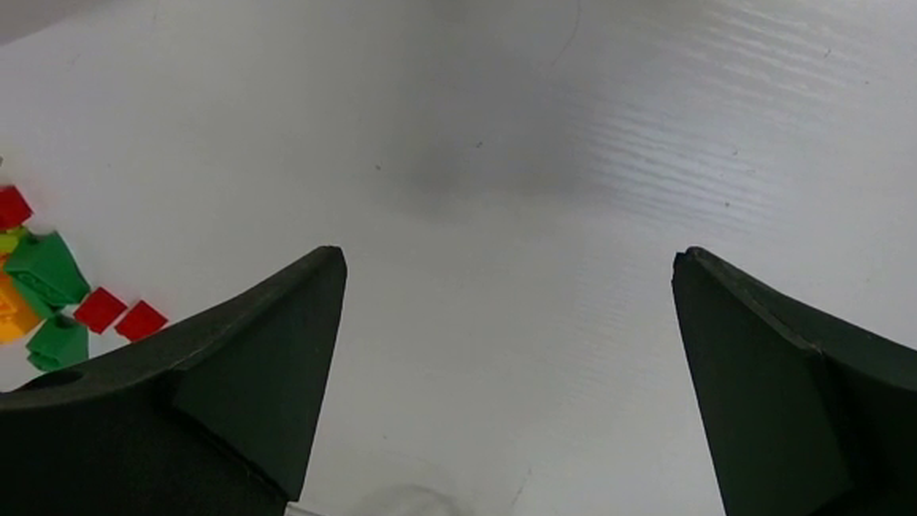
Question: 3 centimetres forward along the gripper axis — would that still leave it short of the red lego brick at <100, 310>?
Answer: Yes

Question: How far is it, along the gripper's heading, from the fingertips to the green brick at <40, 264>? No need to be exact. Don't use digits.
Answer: Seven centimetres

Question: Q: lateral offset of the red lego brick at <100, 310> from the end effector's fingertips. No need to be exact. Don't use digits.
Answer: Left: nineteen centimetres

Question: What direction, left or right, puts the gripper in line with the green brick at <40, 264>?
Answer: Left

